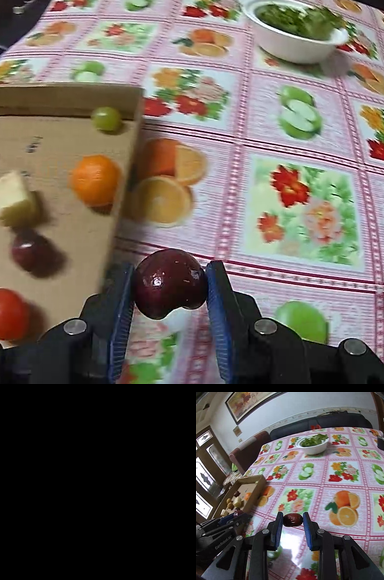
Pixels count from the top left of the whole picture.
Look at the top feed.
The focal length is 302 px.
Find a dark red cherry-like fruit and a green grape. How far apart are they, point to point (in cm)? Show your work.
Dark red cherry-like fruit: pixel (168, 287), depth ≈ 10.6 cm
Green grape: pixel (106, 118), depth ≈ 26.0 cm
Offset across the image ≈ 11.5 cm
Depth offset = 26.0 − 10.6 = 15.4 cm
Straight-line distance = √(offset across the image² + depth offset²) = √(11.5² + 15.4²) = 19.2 cm
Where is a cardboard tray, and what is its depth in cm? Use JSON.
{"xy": [57, 97], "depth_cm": 26.9}
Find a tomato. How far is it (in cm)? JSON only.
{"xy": [1, 314], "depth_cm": 13.9}
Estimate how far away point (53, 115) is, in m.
0.285
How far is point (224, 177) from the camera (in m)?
0.238
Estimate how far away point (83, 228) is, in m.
0.207
